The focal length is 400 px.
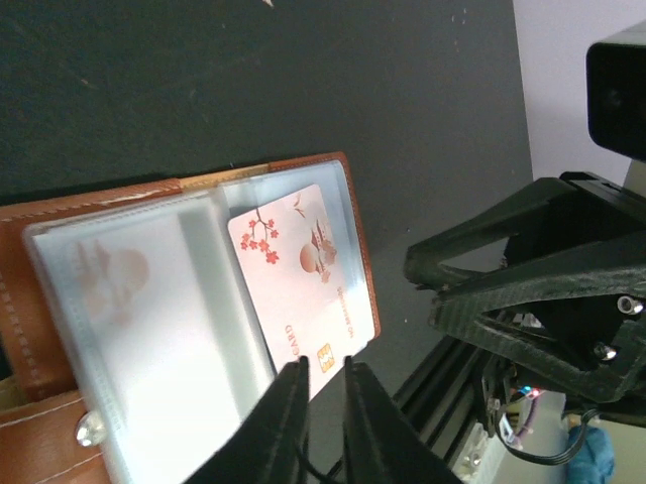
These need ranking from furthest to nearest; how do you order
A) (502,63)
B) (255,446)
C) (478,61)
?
(502,63)
(478,61)
(255,446)

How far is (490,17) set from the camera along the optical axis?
17.28 inches

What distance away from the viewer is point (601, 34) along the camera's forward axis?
20.36 inches

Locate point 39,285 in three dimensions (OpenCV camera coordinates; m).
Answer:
(-0.071, 0.010, 0.098)

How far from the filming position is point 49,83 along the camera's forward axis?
4.28 inches

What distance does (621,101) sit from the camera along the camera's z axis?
0.491ft

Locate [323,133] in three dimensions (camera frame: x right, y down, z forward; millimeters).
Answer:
(0, -57, 201)

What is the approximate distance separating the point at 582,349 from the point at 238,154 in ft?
0.50

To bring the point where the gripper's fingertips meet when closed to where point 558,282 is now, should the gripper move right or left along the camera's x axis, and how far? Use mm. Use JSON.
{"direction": "right", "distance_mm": 76}

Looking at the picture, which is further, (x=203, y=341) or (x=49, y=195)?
(x=203, y=341)

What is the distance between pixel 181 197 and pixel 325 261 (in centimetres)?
7.4

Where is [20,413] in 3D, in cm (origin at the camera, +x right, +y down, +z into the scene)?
(-7.1, 3.9, 9.1)

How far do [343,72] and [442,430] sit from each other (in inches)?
10.19

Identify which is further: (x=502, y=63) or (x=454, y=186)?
(x=502, y=63)

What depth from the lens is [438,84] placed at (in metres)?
0.32

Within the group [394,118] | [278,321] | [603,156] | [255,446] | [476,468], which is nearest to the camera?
[255,446]

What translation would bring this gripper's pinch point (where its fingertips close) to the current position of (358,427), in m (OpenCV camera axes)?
(0.005, -0.004, -0.032)

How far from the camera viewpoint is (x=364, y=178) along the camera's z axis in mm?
228

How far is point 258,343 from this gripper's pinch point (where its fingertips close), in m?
0.06

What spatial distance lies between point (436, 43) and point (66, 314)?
0.33 meters

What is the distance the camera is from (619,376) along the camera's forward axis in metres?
0.14

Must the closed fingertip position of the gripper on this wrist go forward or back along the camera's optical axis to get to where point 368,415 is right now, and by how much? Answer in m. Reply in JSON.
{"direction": "back", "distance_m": 0.031}

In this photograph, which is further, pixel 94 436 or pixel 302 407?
pixel 94 436

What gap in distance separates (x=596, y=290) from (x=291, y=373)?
10.6cm

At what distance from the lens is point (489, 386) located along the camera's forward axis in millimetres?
354

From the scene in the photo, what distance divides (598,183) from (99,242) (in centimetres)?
20.1

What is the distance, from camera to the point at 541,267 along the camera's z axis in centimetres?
13.2
